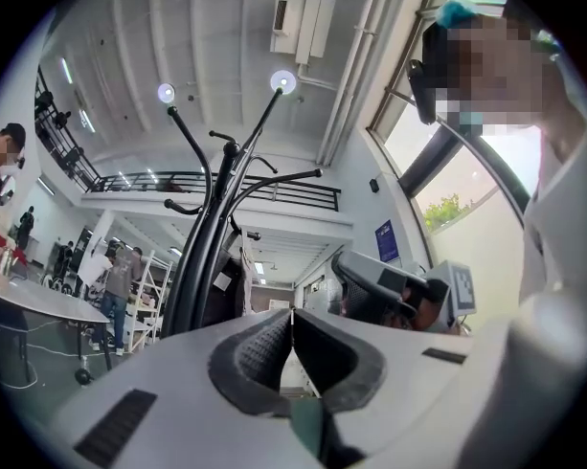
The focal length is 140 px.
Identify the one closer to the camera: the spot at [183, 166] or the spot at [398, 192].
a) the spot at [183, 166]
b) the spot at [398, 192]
b)
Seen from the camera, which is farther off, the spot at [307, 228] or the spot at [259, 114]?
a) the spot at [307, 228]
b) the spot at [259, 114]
b)
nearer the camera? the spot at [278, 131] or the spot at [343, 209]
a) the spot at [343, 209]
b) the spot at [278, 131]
a)
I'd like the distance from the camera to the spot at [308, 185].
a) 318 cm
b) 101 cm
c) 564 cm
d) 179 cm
a)
